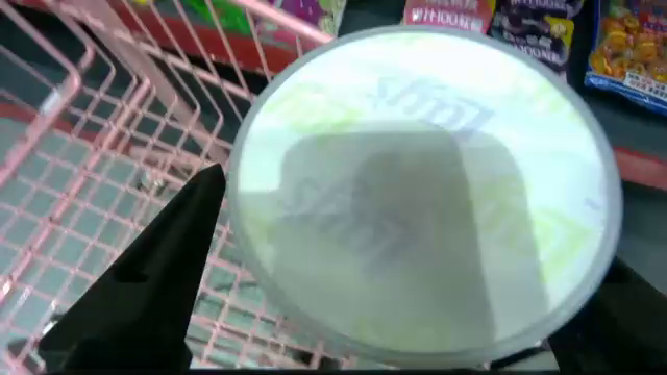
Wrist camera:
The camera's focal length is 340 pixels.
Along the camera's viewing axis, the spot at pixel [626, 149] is 42.7 centimeters out.
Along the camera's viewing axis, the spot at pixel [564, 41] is 45.7 centimeters out.
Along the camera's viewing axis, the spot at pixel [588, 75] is 42.5 centimeters out.
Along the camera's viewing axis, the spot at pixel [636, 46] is 44.2 centimeters out.
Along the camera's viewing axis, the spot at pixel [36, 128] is 31.2 centimeters out.
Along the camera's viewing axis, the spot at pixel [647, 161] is 43.1 centimeters out.
